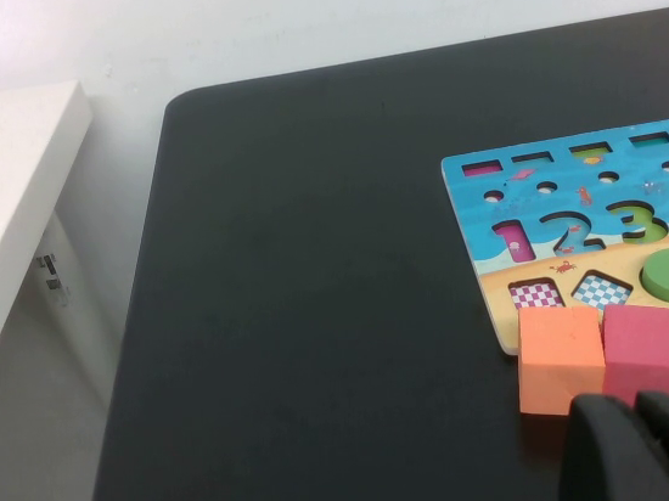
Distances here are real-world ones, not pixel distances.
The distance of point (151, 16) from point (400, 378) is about thirty-nine centimetres.
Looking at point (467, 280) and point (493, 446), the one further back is point (467, 280).
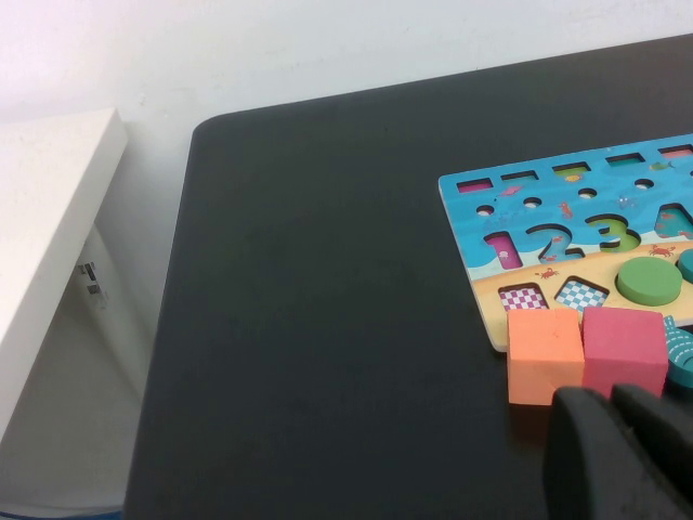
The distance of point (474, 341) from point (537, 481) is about nine centimetres.
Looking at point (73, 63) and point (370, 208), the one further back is point (73, 63).
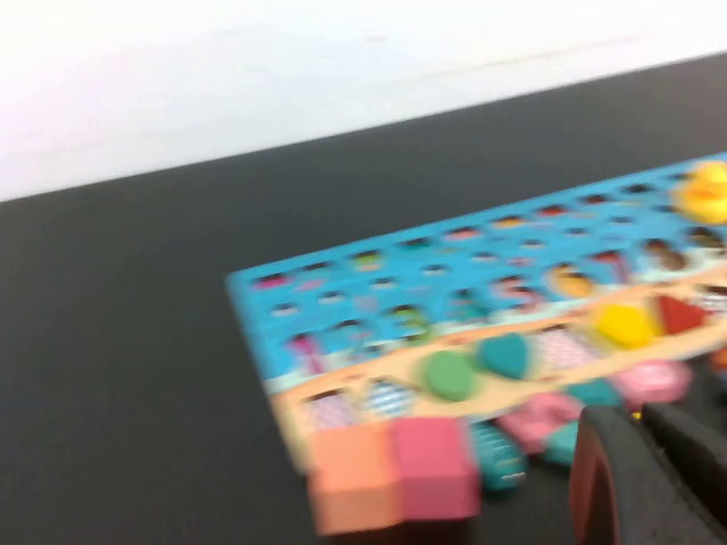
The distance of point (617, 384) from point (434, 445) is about twelve centimetres.
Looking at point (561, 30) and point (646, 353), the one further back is point (561, 30).
